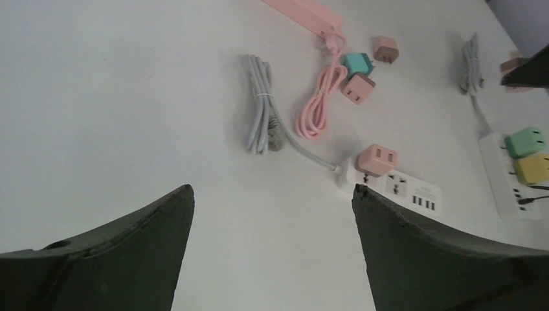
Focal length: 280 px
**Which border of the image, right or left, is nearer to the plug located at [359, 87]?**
right

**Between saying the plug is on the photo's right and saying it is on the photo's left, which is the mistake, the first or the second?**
the second

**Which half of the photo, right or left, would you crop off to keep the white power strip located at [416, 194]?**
left

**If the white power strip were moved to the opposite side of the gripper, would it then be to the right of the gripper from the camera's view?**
no

